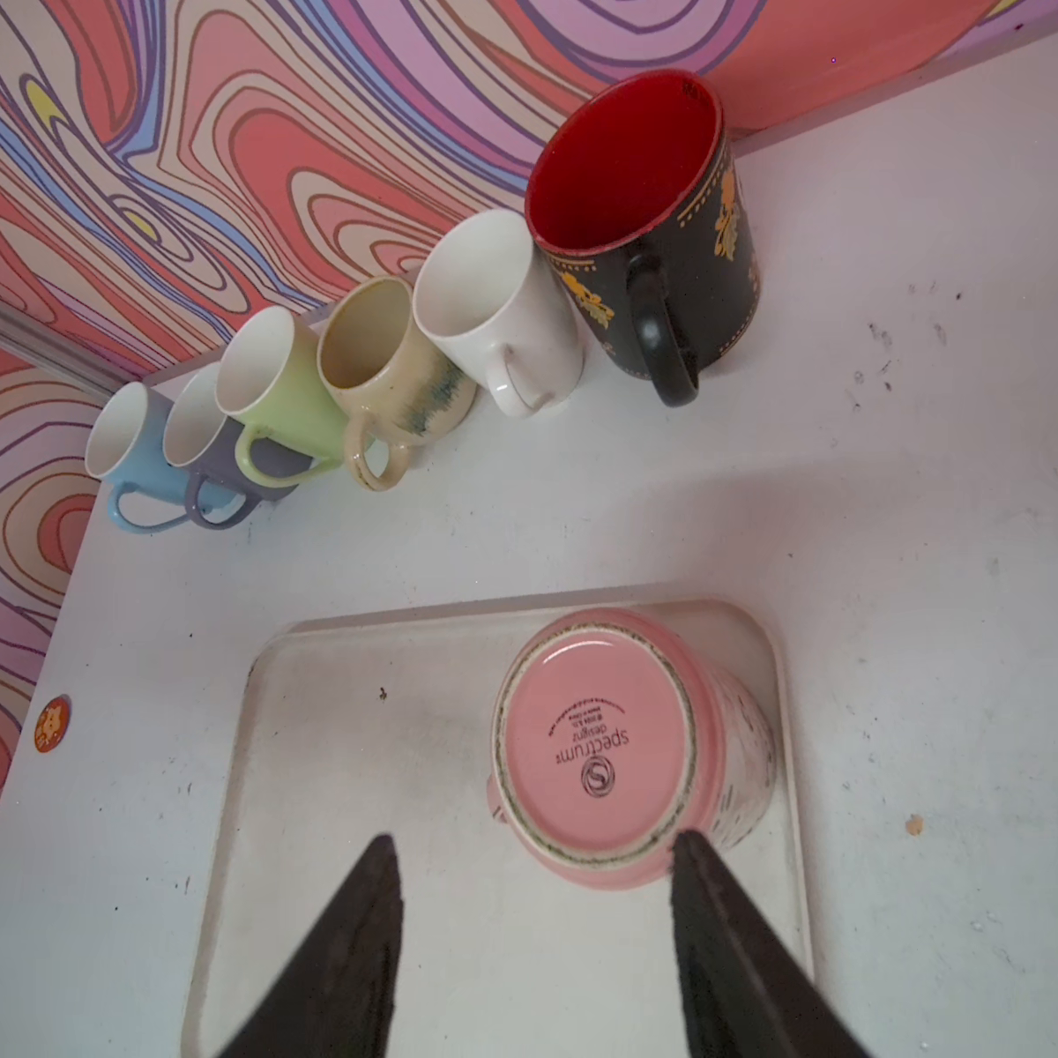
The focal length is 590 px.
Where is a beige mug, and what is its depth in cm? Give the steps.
Location: (403, 391)
Opposite edges: (335, 311), (423, 444)
Apparent span = √((423 - 335)² + (444 - 311)²) = 159 px
Real span ≈ 10.9 cm
Depth = focal length · real span / apparent span = 590 · 10.9 / 159 = 40.4 cm
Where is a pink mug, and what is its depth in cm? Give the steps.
Location: (632, 751)
Opposite edges: (543, 863), (700, 655)
Apparent span = √((700 - 543)² + (863 - 655)²) = 261 px
Real span ≈ 8.2 cm
Depth = focal length · real span / apparent span = 590 · 8.2 / 261 = 18.5 cm
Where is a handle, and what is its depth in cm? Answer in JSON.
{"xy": [667, 354], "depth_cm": 27.5}
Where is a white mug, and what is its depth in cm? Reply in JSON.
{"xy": [473, 277], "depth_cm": 36.1}
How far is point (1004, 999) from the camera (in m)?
0.22
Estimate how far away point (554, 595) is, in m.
0.36
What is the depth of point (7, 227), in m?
0.58
